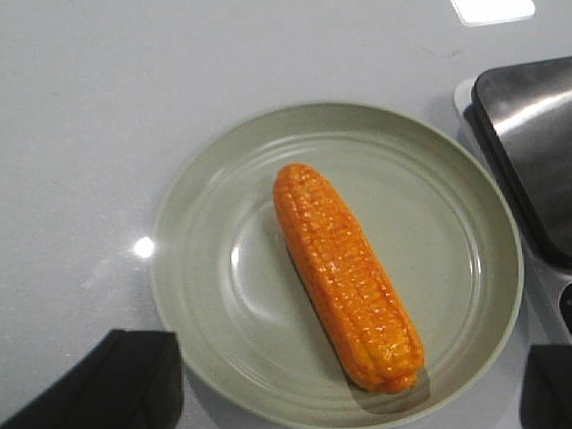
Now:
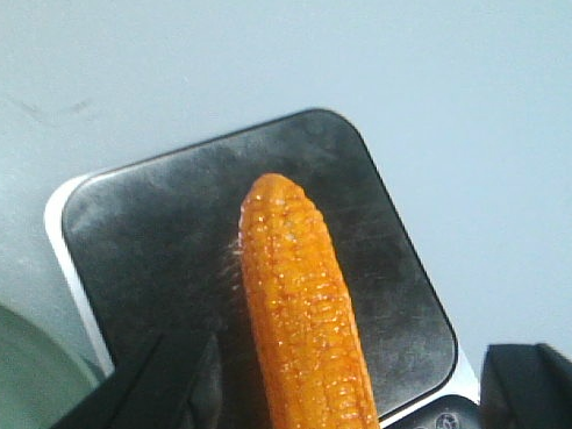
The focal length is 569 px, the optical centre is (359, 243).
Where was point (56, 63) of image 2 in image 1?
[440, 28]
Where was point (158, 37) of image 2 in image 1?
[500, 17]
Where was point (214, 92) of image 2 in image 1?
[538, 49]
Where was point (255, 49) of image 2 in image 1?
[563, 27]
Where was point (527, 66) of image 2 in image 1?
out of view
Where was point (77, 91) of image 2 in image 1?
[453, 43]
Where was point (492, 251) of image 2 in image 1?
out of view
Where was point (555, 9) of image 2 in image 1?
out of view
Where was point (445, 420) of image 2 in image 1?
out of view
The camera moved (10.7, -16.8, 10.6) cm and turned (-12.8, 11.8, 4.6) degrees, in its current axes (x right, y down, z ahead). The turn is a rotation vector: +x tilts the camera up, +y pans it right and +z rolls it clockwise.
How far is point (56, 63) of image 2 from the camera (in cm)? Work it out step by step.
In image 1: (440, 28)
Lens distortion: small
Without the rotation = (440, 28) rotated by (12.8, -11.8, -4.6) degrees = (299, -134)
Parallax in x = 299 - 56 = 243 px
Pixels from centre = 299 - 359 = -60 px
Depth = (focal length * move right - pixels from centre * move ahead) / parallax = (569 * 10.7 - (-60) * 10.6) / 243 = (6088.3 - (-636)) / 243 = 6724.3 / 243 = 27.7 cm
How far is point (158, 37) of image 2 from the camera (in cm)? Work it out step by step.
In image 1: (500, 17)
Lens distortion: small
Without the rotation = (500, 17) rotated by (12.8, -11.8, -4.6) degrees = (364, -146)
Parallax in x = 364 - 158 = 206 px
Pixels from centre = 364 - 359 = 5 px
Depth = (focal length * move right - pixels from centre * move ahead) / parallax = (569 * 10.7 - 5 * 10.6) / 206 = (6088.3 - 53) / 206 = 6035.3 / 206 = 29.3 cm
